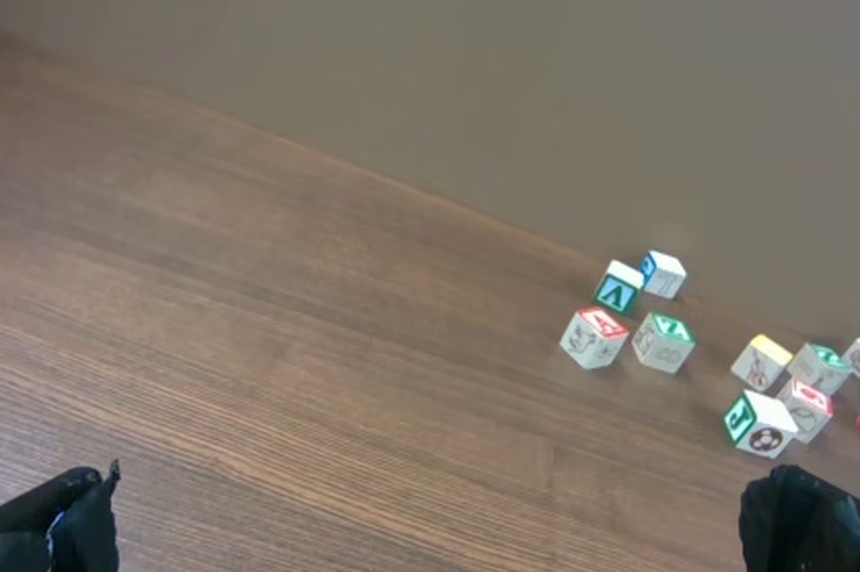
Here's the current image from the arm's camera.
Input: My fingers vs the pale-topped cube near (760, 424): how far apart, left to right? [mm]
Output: 210 millimetres right
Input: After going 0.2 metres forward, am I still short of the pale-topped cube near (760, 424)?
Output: yes
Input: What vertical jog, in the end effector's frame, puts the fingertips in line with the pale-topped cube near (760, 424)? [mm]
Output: 215 millimetres down
